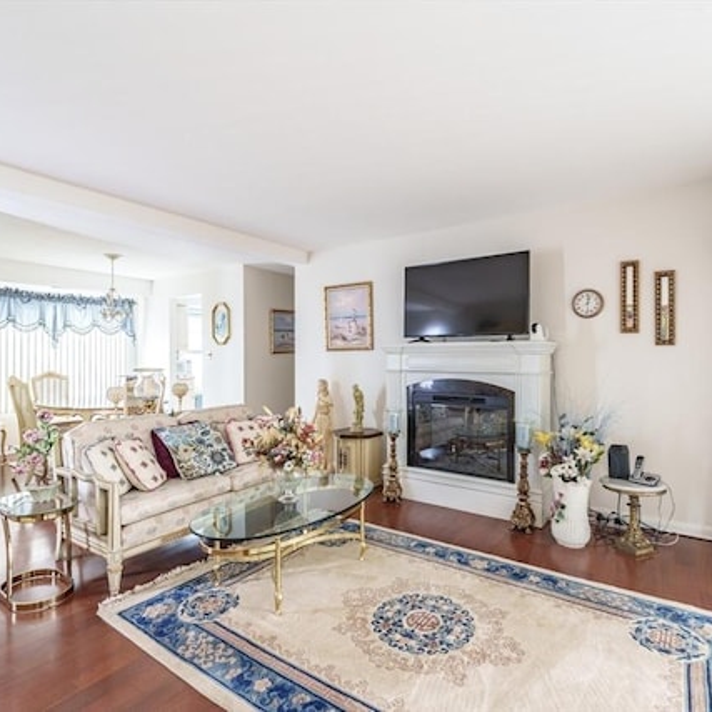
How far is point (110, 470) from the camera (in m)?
2.807
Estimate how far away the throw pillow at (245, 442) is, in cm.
359.0
